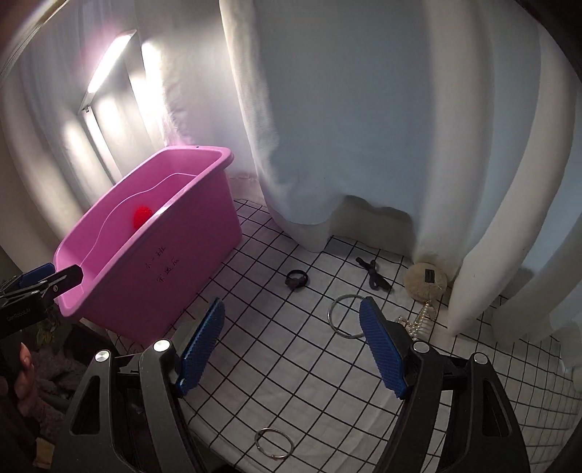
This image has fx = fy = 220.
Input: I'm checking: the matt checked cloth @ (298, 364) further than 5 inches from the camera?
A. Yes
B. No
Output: A
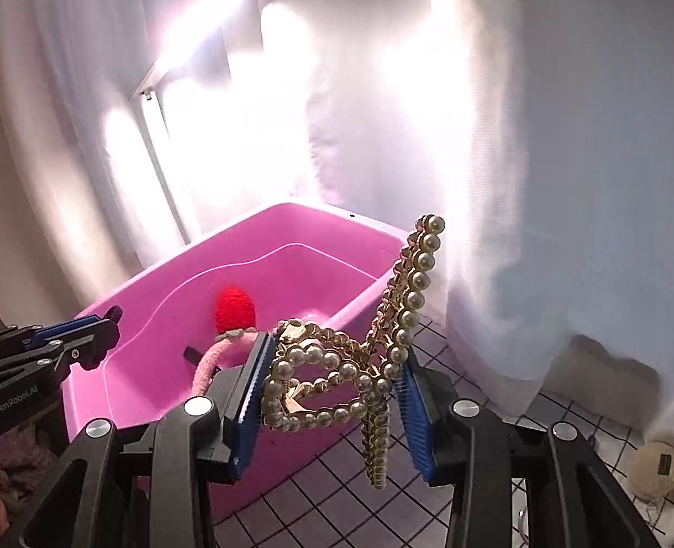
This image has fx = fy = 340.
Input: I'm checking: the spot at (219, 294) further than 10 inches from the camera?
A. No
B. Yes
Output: B
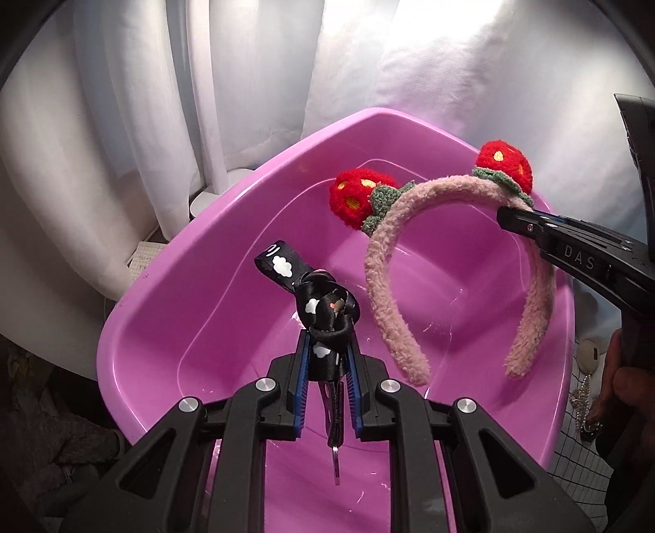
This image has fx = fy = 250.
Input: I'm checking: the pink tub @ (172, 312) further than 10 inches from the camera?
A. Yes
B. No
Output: B
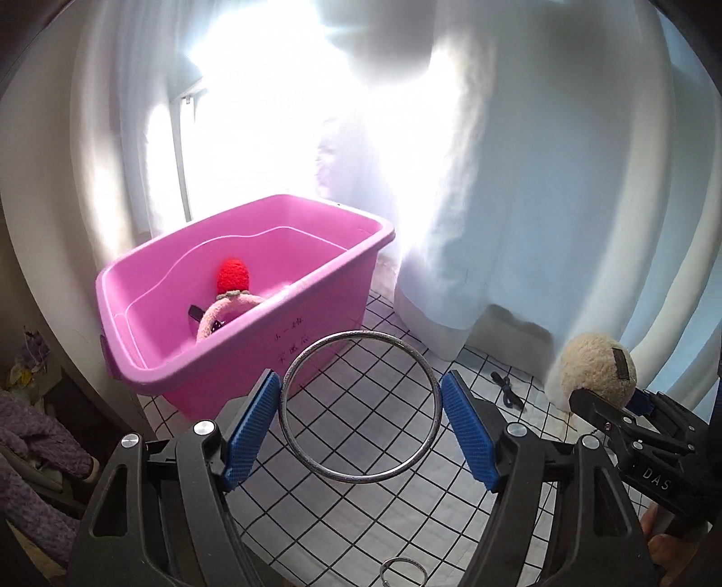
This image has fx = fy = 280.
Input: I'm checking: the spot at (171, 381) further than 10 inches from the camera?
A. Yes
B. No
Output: B
